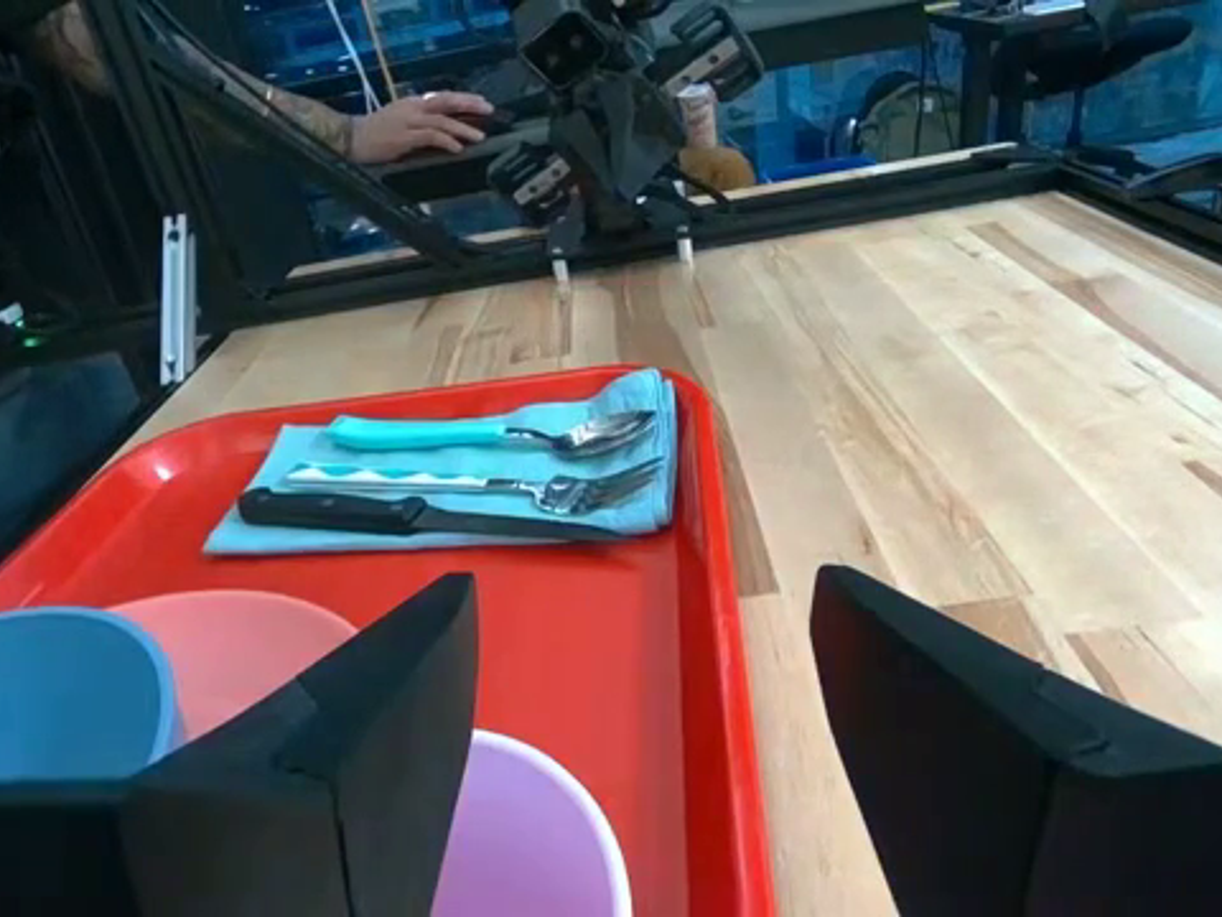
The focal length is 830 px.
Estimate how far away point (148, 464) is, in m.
0.504
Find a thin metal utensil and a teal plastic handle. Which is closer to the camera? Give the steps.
Thin metal utensil: at (568, 495), depth: about 39.6 cm
Teal plastic handle: at (360, 434), depth: about 47.1 cm
Compare the depths: 39.6 < 47.1
Answer: thin metal utensil
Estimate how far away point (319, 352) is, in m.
0.663
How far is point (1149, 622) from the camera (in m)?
0.280
